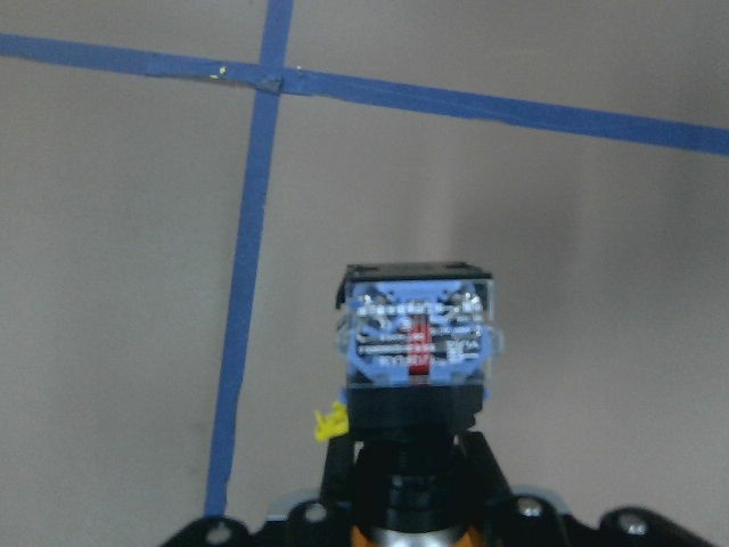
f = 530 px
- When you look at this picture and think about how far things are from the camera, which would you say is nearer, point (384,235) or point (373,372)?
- Point (373,372)
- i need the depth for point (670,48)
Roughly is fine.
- Approx. 203 millimeters
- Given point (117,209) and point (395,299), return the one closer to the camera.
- Point (395,299)
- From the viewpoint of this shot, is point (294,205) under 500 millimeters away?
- Yes
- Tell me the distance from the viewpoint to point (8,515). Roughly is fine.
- Approx. 234 millimeters
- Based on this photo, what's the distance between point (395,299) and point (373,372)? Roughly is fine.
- Approx. 19 millimeters
